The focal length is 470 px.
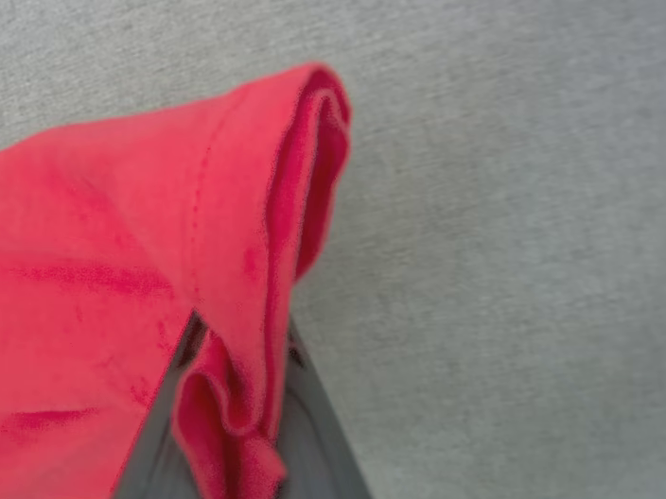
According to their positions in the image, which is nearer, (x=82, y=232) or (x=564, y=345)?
(x=82, y=232)

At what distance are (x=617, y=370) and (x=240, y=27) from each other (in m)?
0.170

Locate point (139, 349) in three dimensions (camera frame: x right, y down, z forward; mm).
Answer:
(-66, 34, 149)

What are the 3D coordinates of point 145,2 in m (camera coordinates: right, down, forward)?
(-0.068, -0.092, 0.164)

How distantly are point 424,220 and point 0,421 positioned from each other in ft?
0.587

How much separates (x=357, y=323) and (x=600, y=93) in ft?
0.343

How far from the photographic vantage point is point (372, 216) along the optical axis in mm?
163

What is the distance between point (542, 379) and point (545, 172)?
6.7 centimetres

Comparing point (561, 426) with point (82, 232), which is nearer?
point (82, 232)

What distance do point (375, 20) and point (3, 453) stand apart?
214mm

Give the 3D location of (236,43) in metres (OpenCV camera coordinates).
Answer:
(-0.034, -0.073, 0.163)

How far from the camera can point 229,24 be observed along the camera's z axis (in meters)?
0.163

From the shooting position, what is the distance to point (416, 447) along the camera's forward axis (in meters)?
0.167

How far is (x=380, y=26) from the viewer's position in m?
0.163

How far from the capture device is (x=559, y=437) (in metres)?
0.167

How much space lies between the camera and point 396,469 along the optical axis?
0.167 m

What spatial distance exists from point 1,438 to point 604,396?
220 mm

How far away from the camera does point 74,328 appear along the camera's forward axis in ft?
0.500

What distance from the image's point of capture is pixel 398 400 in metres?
0.165

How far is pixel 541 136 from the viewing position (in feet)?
0.537
